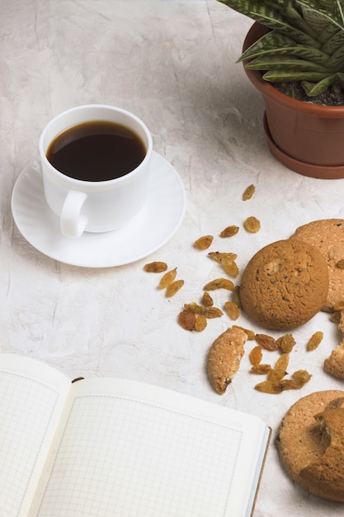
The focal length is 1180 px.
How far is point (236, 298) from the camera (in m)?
0.904
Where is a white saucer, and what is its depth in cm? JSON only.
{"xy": [102, 243], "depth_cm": 91.8}
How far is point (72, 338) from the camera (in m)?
0.887
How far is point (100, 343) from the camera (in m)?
0.885
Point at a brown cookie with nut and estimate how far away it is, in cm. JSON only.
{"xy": [285, 284], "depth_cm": 87.4}
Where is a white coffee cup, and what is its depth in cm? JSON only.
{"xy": [94, 193], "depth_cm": 87.2}
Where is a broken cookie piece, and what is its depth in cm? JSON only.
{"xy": [225, 358], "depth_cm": 86.2}
